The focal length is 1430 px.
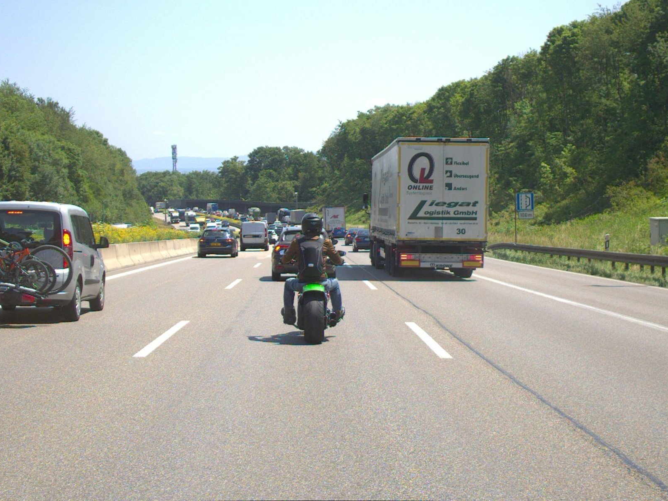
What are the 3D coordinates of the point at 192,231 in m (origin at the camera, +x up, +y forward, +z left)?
(1.02, 78.17, 7.74)

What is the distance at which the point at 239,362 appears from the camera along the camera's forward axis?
15589mm

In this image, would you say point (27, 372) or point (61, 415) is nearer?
point (61, 415)

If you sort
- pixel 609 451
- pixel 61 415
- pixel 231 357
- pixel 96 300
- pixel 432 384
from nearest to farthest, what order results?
pixel 609 451
pixel 61 415
pixel 432 384
pixel 231 357
pixel 96 300

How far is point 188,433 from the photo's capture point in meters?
10.4

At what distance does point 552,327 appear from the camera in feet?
70.0

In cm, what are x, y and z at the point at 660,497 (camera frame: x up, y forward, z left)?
(-139, 815, -185)

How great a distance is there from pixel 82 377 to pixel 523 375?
14.5ft

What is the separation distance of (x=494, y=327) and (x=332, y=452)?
39.9ft

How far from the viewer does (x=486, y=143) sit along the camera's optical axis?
39.2 metres

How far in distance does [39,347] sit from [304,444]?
8.03m

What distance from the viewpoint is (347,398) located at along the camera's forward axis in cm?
1255

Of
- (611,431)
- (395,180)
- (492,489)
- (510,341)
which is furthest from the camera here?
(395,180)

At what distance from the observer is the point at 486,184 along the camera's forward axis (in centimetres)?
3939

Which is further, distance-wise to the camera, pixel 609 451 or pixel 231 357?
pixel 231 357

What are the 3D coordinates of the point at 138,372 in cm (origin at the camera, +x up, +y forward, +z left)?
(-123, 1459, 200)

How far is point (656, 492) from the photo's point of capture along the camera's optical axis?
8233mm

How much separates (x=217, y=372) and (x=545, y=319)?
10228mm

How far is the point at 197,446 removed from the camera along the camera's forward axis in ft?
32.1

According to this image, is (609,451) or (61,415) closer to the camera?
(609,451)

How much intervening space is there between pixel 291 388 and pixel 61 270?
8324mm

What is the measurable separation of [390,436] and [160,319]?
12.3m

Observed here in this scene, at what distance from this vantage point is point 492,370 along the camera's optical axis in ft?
49.2
